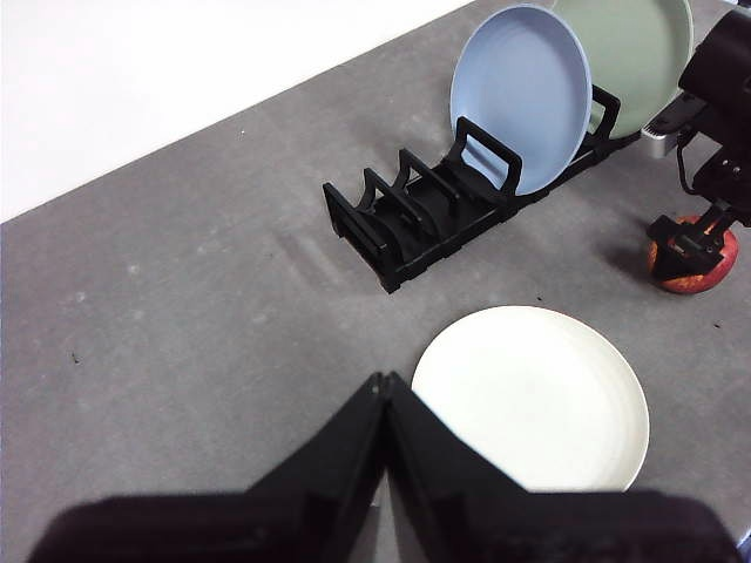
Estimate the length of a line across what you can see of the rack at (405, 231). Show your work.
Real size: about 12.7 cm
Edges: (456, 132), (510, 219)
Size in the image = sqrt((510 - 456)^2 + (219 - 132)^2) = 102 px
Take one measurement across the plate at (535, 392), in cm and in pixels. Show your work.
Real size: about 20.4 cm
Edges: (449, 326), (639, 468)
Size in the image = sqrt((639 - 449)^2 + (468 - 326)^2) = 237 px
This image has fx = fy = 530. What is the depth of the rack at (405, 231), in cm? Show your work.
Distance = focal length * real size / size in the image = 530 * 12.7 / 102 = 66.0 cm
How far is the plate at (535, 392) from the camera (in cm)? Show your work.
Distance = focal length * real size / size in the image = 530 * 20.4 / 237 = 45.6 cm
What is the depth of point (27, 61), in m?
0.620
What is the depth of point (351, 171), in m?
0.714
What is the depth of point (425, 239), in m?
0.597
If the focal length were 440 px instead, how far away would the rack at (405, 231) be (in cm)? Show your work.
Distance = focal length * real size / size in the image = 440 * 12.7 / 102 = 54.8 cm
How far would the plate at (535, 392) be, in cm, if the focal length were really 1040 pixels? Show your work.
Distance = focal length * real size / size in the image = 1040 * 20.4 / 237 = 89.5 cm
